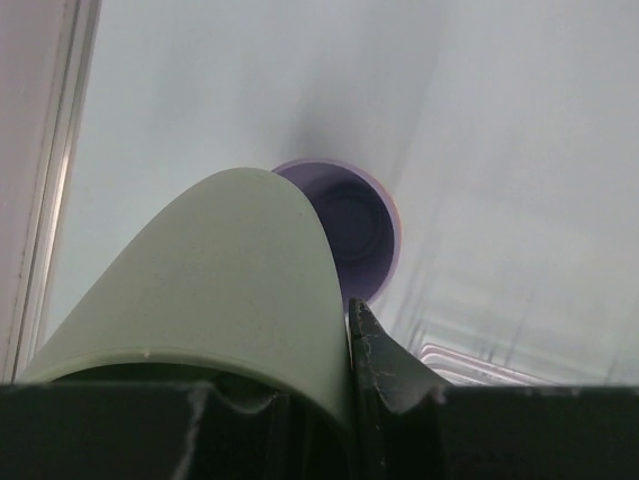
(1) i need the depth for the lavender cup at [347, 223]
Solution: By my estimate, the lavender cup at [347, 223] is 355 mm from the camera.
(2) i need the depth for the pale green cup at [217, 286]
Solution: By my estimate, the pale green cup at [217, 286] is 82 mm from the camera.
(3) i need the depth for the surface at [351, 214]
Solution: By my estimate, the surface at [351, 214] is 353 mm from the camera.
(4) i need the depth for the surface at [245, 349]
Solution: By my estimate, the surface at [245, 349] is 71 mm from the camera.
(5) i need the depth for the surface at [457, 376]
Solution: By my estimate, the surface at [457, 376] is 381 mm from the camera.
